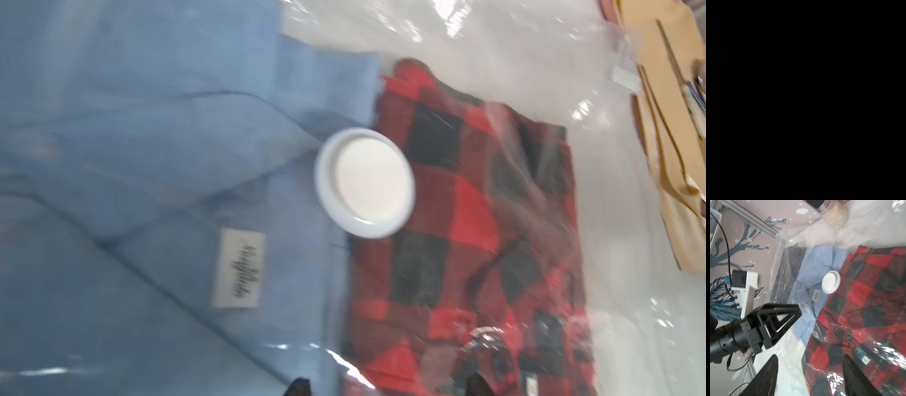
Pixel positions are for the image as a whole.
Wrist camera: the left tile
Getting the TCP in line with the blue shirt at (129, 128) takes 11.1cm left and 5.5cm up.
For the fingertips to be even with the blue shirt at (129, 128), the arm must advance 7.6cm.
